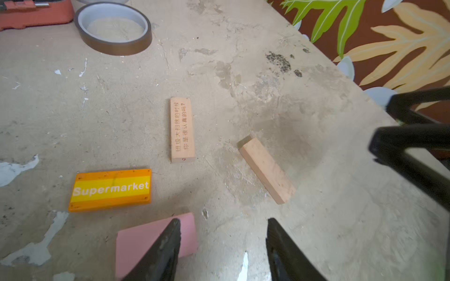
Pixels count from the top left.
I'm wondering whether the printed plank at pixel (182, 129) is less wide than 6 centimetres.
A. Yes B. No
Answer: A. Yes
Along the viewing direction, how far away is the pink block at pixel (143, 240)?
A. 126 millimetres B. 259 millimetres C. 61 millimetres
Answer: A. 126 millimetres
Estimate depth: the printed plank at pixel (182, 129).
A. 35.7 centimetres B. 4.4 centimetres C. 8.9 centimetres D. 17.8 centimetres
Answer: D. 17.8 centimetres
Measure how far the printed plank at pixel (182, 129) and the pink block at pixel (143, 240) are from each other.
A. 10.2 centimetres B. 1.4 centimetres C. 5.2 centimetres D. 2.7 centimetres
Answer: A. 10.2 centimetres
